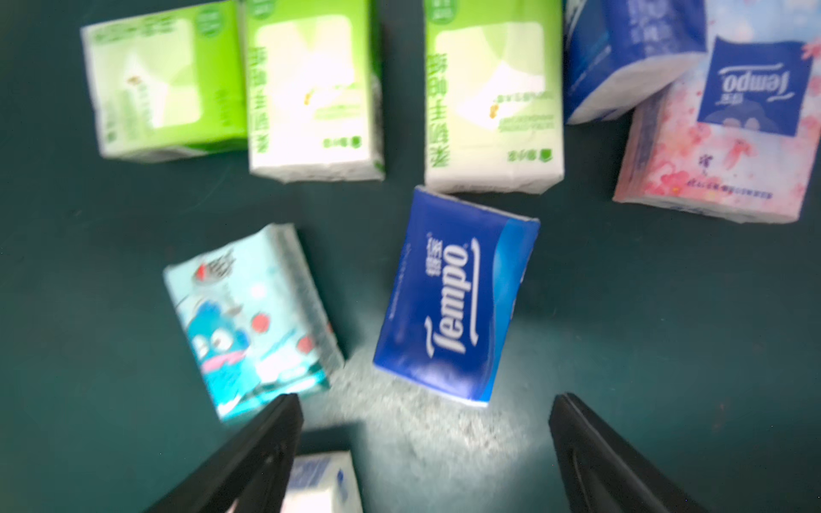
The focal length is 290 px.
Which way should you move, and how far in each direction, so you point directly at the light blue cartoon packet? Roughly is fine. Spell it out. left by seven centimetres and up by one centimetre
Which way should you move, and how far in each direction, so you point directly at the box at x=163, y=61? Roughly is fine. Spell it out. left by eleven centimetres and up by ten centimetres
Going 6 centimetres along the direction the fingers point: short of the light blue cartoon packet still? no
